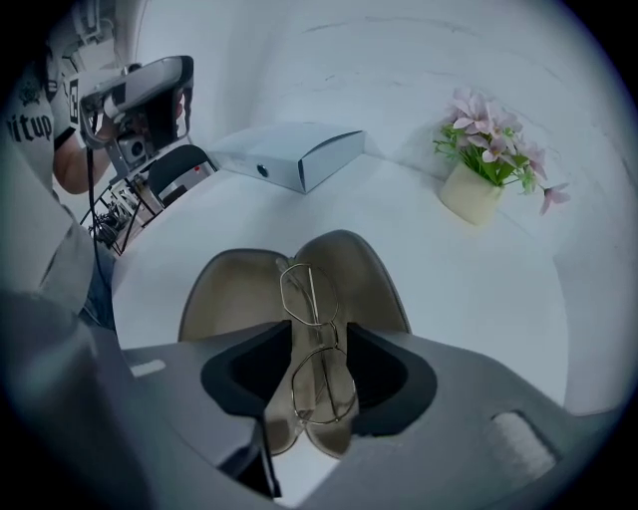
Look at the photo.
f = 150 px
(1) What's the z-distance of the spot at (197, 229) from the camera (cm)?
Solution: About 21 centimeters.
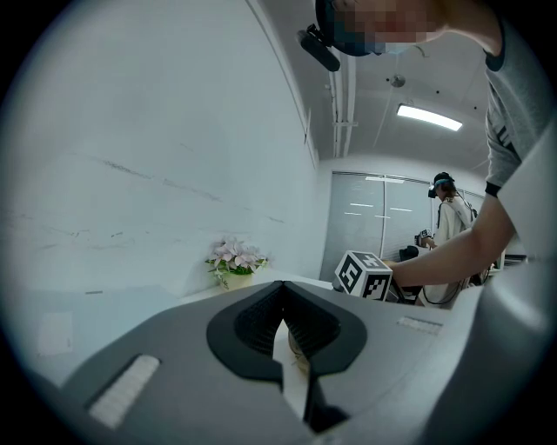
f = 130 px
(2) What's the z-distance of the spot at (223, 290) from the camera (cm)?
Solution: About 42 centimeters.
